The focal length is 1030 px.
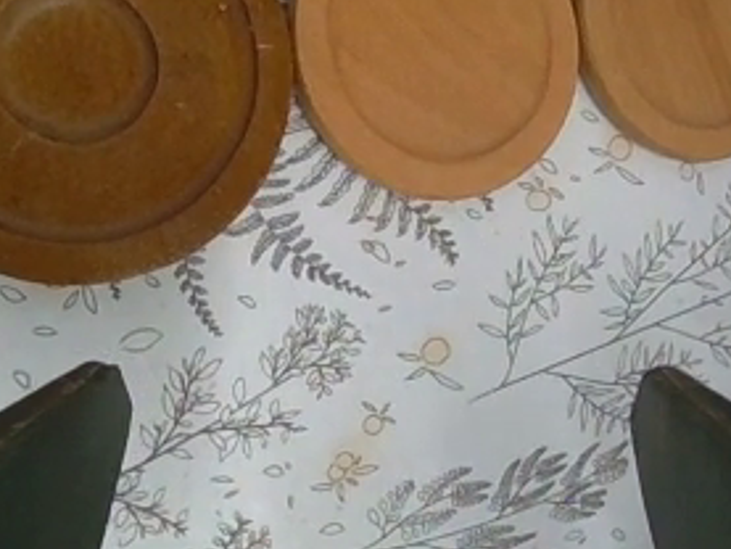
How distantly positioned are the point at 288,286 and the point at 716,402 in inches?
6.61

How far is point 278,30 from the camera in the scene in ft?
0.876

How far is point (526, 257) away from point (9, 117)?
0.487ft

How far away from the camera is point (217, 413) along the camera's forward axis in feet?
0.894

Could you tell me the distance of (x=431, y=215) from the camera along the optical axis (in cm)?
29.4

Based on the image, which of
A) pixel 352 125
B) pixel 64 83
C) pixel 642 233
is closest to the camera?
pixel 64 83

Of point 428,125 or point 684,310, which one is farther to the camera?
point 684,310

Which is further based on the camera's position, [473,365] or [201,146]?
[473,365]

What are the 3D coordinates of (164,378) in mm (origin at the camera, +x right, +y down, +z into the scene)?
(-51, 27, 268)

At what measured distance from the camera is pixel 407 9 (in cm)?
28.5

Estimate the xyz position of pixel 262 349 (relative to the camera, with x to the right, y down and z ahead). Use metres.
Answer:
(-0.027, 0.020, 0.277)

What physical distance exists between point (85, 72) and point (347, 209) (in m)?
0.078

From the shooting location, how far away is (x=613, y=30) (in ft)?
1.012

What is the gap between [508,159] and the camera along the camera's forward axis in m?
0.295

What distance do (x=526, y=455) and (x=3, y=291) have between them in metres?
0.153

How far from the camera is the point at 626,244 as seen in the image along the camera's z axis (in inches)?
12.50

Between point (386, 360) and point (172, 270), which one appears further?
point (386, 360)

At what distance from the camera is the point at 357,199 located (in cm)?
28.6

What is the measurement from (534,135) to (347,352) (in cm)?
8.3

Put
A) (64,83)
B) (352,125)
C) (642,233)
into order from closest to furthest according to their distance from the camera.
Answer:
(64,83)
(352,125)
(642,233)

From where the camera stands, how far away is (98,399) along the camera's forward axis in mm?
137

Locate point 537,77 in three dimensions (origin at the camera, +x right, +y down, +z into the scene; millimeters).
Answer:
(50, -58, 299)

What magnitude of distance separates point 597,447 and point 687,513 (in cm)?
19.5
